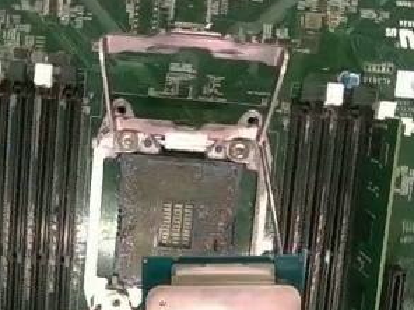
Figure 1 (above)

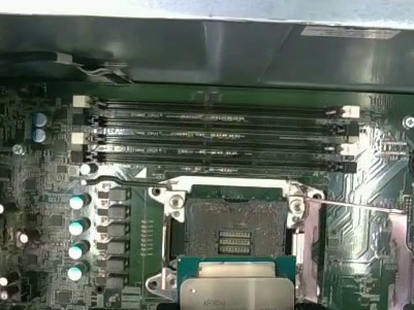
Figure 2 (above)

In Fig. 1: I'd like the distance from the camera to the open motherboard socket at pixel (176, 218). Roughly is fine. 24 centimetres
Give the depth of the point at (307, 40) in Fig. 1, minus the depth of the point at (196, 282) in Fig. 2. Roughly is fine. 8 centimetres
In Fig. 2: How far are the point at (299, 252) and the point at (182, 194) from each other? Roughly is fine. 8 centimetres
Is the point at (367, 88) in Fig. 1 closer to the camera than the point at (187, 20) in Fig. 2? Nope
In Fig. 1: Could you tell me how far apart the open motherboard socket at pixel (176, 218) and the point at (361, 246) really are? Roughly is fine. 8 centimetres
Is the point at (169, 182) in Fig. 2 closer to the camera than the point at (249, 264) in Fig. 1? Nope
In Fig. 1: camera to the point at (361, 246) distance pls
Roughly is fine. 23 centimetres
